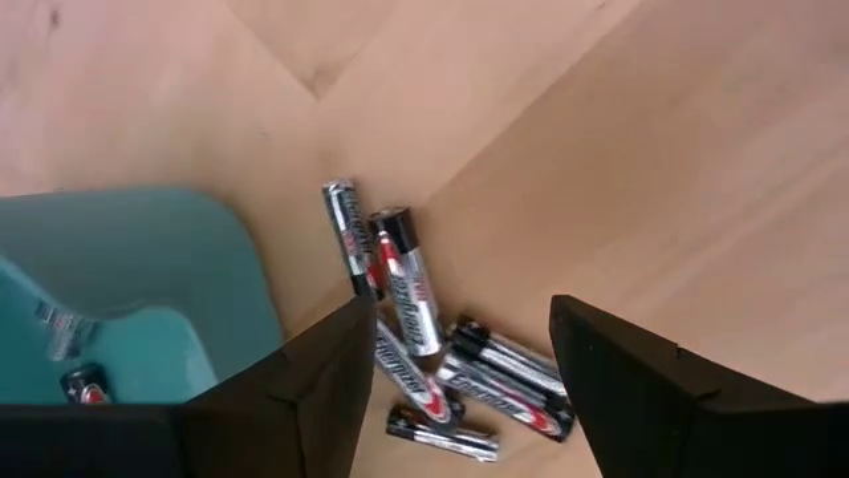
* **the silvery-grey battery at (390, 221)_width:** 1.3 centimetres
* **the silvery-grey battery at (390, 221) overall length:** 5.0 centimetres
